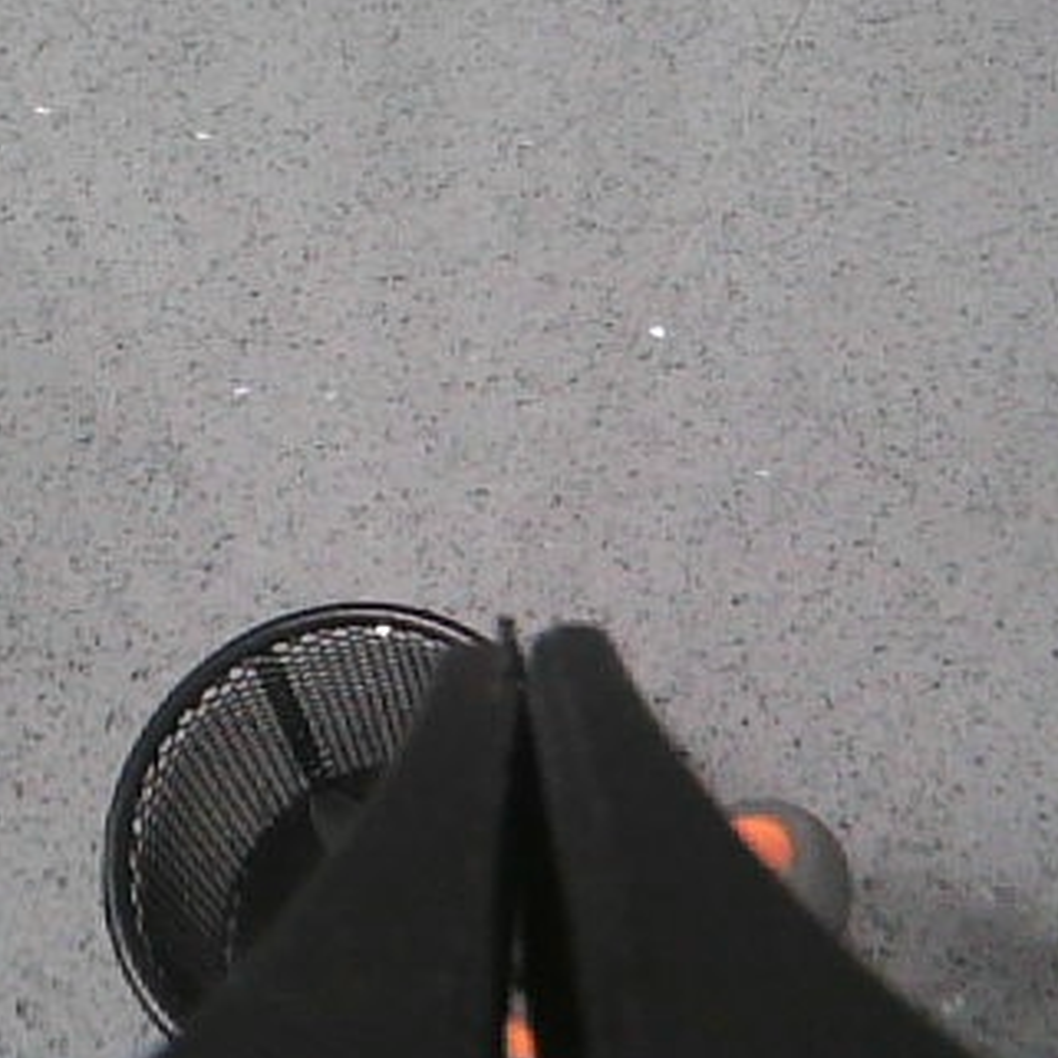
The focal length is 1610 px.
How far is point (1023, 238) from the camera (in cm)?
47.9
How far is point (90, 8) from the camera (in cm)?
53.8
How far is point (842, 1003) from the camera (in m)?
0.07
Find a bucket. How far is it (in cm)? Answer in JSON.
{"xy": [258, 812], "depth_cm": 37.6}
